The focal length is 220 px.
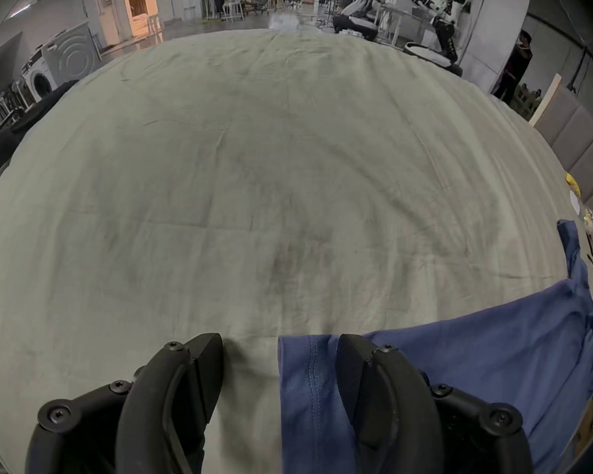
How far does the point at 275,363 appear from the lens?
0.340 ft

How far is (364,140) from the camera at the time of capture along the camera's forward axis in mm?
194

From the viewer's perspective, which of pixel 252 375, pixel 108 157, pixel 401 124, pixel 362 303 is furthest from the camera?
pixel 401 124

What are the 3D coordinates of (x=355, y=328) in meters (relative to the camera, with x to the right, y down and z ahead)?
(0.034, 0.052, 0.115)

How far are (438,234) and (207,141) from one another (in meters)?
0.21

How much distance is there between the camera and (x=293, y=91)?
0.23 meters

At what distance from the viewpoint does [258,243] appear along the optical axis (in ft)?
0.43

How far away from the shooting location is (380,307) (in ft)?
0.40

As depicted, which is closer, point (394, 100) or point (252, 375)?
point (252, 375)

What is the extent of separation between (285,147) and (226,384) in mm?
181

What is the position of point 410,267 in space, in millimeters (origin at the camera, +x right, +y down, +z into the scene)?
(78, 20, 135)

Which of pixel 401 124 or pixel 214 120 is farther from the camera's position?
pixel 401 124

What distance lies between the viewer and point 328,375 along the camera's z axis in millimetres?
106

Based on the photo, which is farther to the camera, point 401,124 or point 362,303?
point 401,124

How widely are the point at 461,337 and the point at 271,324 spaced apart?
141 mm

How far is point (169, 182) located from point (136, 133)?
111mm

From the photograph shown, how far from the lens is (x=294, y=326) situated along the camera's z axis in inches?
4.42

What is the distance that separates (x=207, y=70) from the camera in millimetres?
267

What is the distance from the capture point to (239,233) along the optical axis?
0.442 feet

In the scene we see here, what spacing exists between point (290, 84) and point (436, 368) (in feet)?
1.10

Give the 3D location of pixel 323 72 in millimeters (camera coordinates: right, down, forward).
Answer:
(48, -260, 279)

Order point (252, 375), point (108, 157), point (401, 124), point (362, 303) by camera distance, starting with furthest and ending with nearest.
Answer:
point (401, 124) > point (108, 157) > point (362, 303) > point (252, 375)

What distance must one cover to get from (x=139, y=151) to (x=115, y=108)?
0.583 ft
